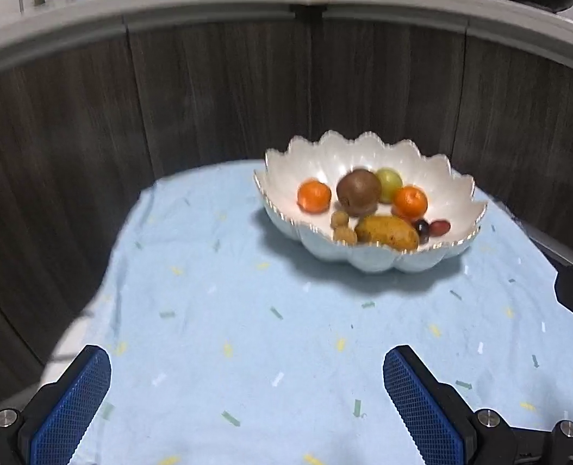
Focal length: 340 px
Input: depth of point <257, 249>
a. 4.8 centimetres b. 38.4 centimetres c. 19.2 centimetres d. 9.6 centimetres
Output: b. 38.4 centimetres
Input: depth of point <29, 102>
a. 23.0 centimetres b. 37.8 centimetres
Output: b. 37.8 centimetres
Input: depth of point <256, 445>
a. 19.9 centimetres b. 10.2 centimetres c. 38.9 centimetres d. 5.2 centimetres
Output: a. 19.9 centimetres
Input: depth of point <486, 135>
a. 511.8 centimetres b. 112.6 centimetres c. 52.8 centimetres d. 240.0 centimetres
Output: c. 52.8 centimetres
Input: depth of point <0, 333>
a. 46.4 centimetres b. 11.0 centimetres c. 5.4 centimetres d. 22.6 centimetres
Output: a. 46.4 centimetres
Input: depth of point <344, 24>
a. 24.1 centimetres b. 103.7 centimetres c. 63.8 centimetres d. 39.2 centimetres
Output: c. 63.8 centimetres
